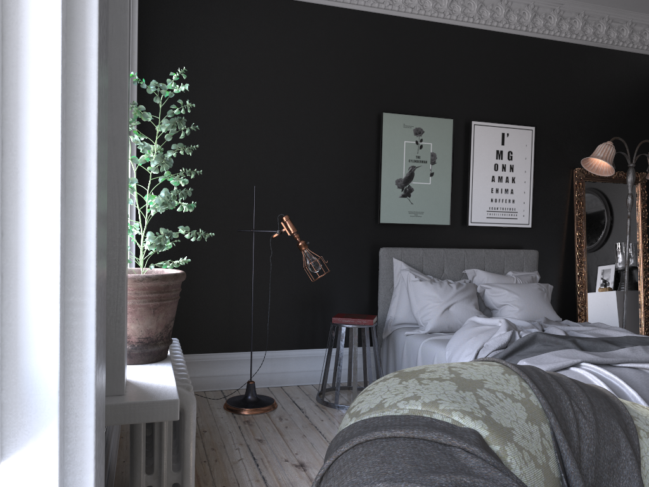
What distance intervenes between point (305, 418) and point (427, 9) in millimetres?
3971

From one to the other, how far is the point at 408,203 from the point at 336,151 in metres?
0.88

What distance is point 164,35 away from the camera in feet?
15.6

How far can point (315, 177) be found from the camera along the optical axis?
5.23 m

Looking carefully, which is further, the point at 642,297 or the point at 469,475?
the point at 642,297

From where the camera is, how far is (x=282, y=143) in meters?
5.12

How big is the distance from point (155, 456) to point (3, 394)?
177 centimetres

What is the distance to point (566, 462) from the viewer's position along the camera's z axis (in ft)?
3.52

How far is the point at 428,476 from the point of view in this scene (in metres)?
0.76

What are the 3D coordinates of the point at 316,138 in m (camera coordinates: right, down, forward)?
(-0.07, -1.08, 5.22)

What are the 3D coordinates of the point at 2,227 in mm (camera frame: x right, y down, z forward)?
(-318, -26, 555)

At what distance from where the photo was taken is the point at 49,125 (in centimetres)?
56

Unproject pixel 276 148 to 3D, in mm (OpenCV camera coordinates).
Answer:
(-440, -969, 5105)

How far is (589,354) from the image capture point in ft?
11.2

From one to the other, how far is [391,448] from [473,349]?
3.23 metres

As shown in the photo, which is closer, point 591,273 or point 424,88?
point 424,88

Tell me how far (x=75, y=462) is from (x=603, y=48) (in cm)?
693

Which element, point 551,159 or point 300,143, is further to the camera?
point 551,159

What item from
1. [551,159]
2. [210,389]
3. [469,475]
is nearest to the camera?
[469,475]

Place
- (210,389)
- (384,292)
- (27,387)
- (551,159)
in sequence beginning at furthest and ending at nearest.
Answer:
(551,159), (384,292), (210,389), (27,387)

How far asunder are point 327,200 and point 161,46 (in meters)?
1.95

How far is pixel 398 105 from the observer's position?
5454mm

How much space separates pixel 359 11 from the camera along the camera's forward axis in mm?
5290
